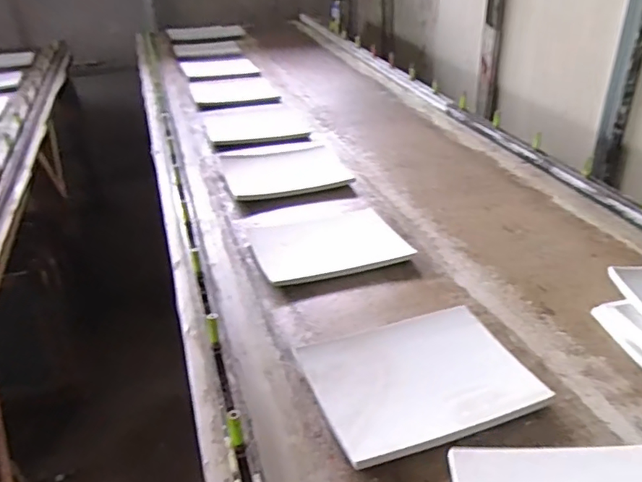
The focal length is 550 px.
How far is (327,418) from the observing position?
0.647 m

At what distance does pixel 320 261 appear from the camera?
981 millimetres

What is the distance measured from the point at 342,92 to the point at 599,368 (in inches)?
59.41

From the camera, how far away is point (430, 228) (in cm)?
108.7

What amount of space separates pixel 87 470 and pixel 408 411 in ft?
4.496

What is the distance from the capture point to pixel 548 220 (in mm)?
1102

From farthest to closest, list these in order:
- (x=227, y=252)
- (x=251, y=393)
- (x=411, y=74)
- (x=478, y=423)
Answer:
(x=411, y=74) > (x=227, y=252) > (x=251, y=393) > (x=478, y=423)

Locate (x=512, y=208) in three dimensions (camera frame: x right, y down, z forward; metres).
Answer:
(0.414, -0.070, 1.162)

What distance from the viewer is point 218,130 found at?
5.366 feet

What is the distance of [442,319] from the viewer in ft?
2.616

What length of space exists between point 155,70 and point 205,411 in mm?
2057

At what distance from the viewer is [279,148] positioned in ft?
5.009

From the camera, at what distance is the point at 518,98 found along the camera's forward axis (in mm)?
2016

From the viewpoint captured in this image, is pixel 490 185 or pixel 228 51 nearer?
pixel 490 185

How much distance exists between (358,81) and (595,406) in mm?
1684

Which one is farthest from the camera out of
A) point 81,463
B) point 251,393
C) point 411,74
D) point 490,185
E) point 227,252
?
point 411,74

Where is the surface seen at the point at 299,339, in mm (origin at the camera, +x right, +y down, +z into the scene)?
(-31, 147, 807)

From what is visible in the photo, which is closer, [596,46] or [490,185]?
[490,185]

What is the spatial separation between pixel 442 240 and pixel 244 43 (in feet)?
6.630

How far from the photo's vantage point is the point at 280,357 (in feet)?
2.530

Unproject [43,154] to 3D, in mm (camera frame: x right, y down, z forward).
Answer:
(-910, -279, 1927)

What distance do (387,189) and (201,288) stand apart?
1.767 feet

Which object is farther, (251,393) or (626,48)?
(626,48)
